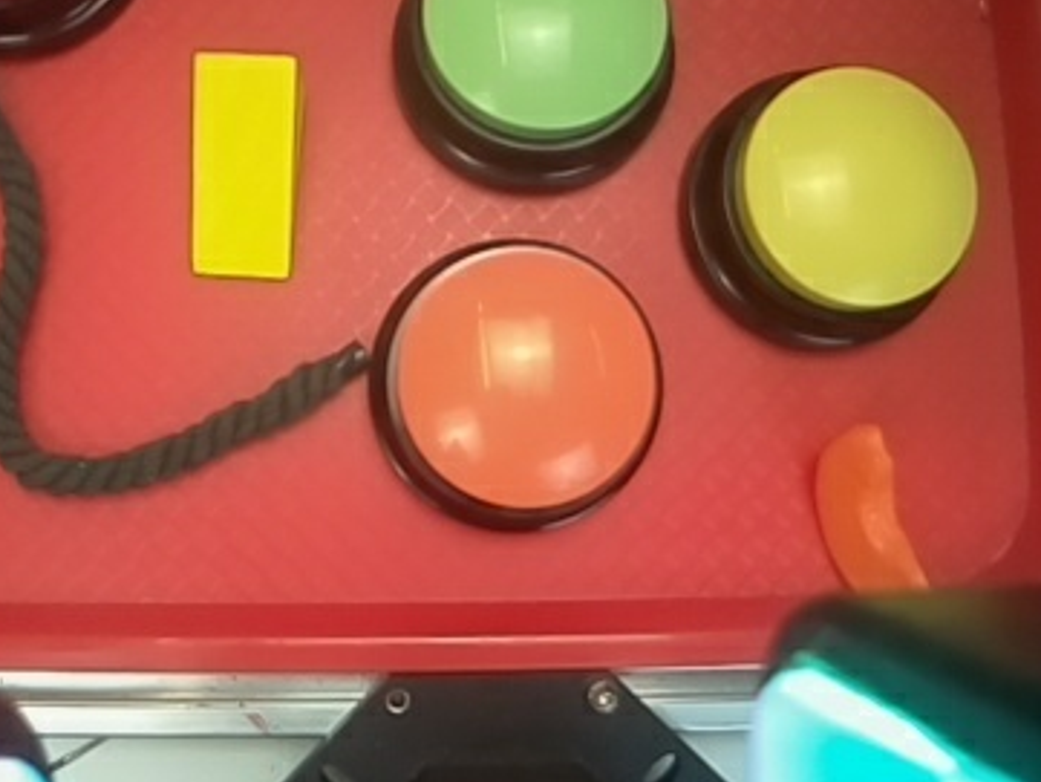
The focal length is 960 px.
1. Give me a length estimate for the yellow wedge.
2.6 in
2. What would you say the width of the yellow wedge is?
1.2 in
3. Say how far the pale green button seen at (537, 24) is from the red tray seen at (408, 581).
6.6 in
